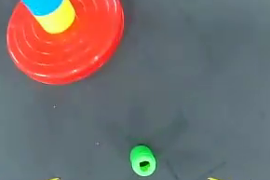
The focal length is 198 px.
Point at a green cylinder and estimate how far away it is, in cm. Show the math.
Location: (142, 161)
Edges: (130, 164), (154, 156)
Apparent size = √((154 - 130)² + (164 - 156)²) = 25 px
True size ≈ 2.5 cm
Depth = focal length · true size / apparent size = 198 · 2.5 / 25 = 19.8 cm
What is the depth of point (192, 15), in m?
0.259
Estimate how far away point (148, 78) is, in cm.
25.2
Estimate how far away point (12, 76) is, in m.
0.237
